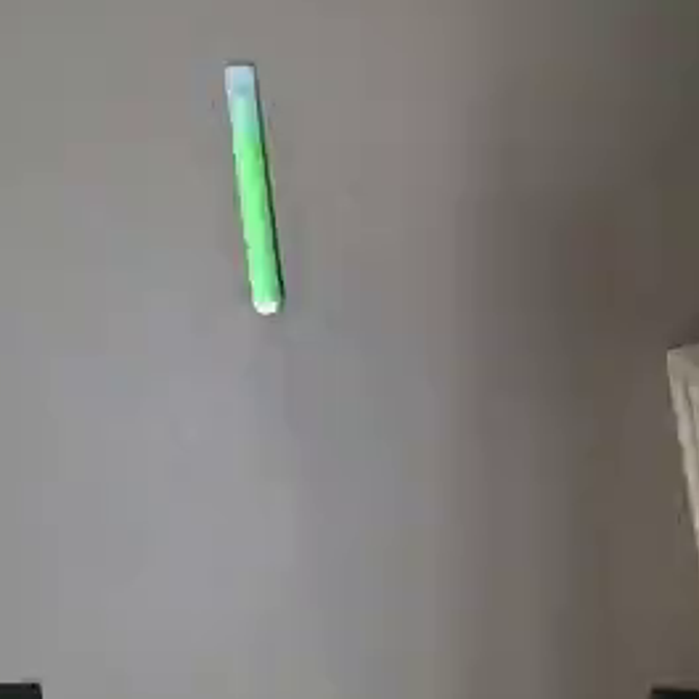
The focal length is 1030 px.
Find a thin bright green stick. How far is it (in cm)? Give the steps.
Position in the image: (239, 75)
Opposite edges: (238, 64), (269, 313)
Span in the image = √((269 − 238)² + (313 − 64)²) = 251 px
Real span ≈ 13.5 cm
Depth = focal length × real span / span in the image = 1030 × 13.5 / 251 = 55.4 cm
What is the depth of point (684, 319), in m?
0.572
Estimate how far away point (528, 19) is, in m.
0.548
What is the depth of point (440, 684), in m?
0.601
